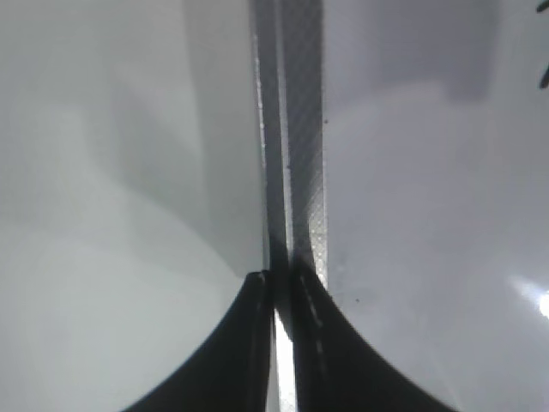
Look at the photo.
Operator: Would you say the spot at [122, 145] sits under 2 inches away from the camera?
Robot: no
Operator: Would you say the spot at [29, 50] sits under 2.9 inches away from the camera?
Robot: no
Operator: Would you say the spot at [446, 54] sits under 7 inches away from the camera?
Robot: yes
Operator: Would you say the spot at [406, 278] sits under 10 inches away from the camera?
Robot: yes
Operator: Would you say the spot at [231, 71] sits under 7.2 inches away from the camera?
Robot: yes
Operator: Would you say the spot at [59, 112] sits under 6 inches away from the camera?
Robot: yes
